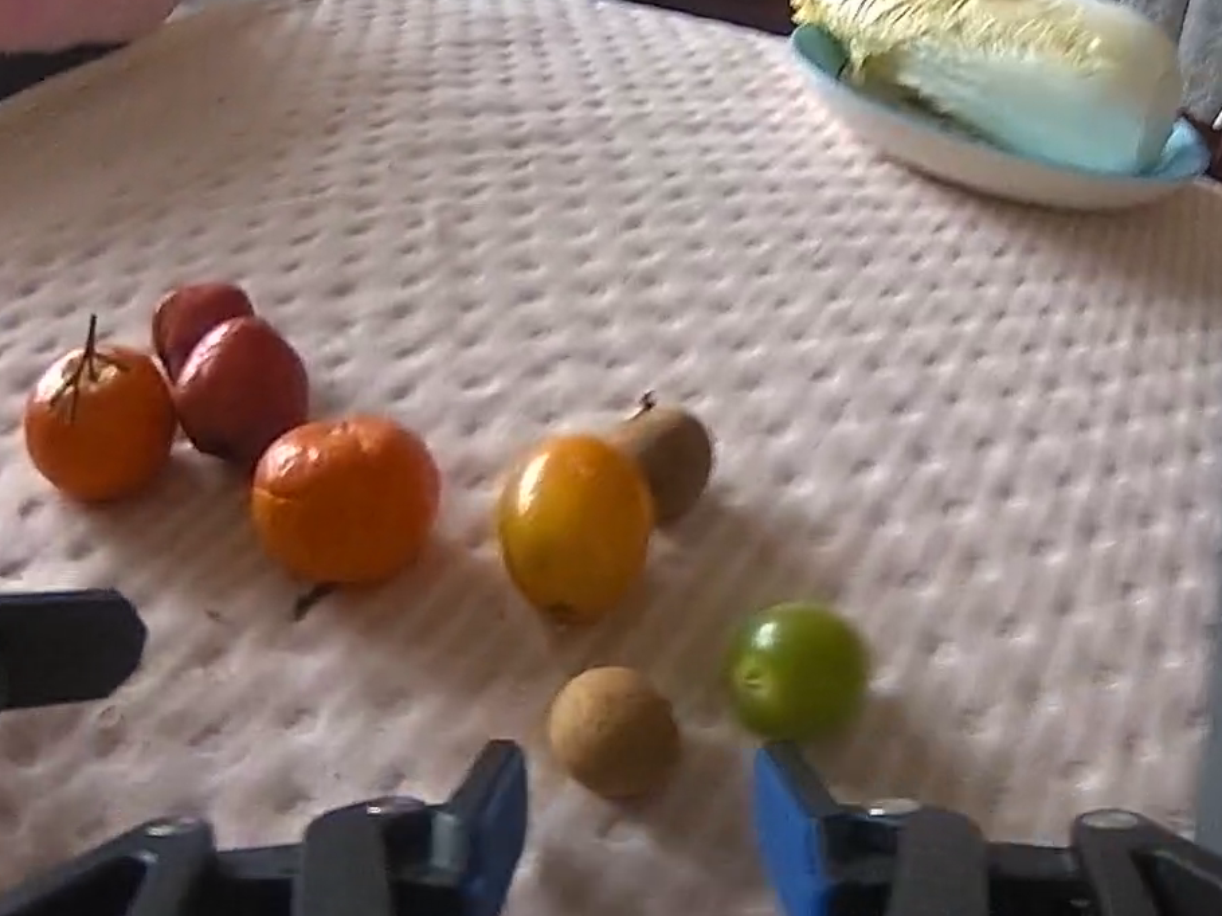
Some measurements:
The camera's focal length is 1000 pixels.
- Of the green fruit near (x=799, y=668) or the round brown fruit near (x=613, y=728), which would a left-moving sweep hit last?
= the round brown fruit
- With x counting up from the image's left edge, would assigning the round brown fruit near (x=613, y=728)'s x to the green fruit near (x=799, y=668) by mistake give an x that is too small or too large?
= too small
